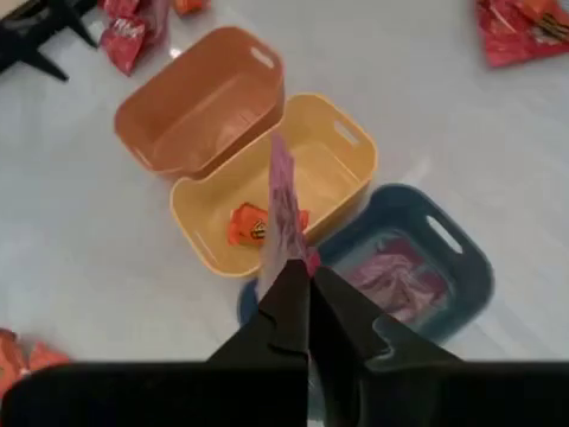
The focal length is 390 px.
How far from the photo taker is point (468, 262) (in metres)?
0.26

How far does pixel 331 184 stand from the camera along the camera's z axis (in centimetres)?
34.3

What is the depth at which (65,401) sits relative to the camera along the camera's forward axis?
3.5cm

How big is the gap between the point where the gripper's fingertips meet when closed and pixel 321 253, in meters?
0.19

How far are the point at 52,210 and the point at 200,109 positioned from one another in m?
0.19

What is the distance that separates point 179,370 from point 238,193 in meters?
0.32

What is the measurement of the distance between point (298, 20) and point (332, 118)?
0.606 feet

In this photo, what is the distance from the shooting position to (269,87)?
38.5 cm

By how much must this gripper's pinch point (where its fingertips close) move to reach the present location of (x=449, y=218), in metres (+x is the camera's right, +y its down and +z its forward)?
(0.101, -0.015, 0.148)

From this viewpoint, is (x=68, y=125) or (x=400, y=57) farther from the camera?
(x=68, y=125)

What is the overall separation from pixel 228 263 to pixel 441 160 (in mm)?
204

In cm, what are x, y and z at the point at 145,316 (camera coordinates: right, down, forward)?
(-12.3, 9.0, 33.6)

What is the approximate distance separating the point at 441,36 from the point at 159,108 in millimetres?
293

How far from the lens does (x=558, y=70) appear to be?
34.9 centimetres

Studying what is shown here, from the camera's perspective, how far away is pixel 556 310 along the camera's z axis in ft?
0.91

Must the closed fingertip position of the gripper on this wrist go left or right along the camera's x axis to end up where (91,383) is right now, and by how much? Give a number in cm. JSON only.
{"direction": "left", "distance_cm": 2.6}

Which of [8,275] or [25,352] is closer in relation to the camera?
[25,352]

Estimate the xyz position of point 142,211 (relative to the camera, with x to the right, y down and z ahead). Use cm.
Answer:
(-14.0, -0.2, 37.9)

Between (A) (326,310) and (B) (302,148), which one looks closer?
(A) (326,310)

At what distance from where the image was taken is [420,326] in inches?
11.22

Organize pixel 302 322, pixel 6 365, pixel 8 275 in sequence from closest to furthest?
pixel 302 322, pixel 6 365, pixel 8 275

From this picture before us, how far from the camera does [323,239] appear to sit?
0.30 meters

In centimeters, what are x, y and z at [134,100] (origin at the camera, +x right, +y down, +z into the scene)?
(-14.2, -10.7, 36.1)

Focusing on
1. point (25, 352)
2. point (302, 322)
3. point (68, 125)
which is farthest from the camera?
point (68, 125)

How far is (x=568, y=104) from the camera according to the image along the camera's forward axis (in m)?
0.34

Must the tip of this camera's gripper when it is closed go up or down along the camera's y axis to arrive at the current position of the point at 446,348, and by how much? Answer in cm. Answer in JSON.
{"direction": "down", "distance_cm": 8.0}

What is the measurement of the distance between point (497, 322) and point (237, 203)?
0.749 feet
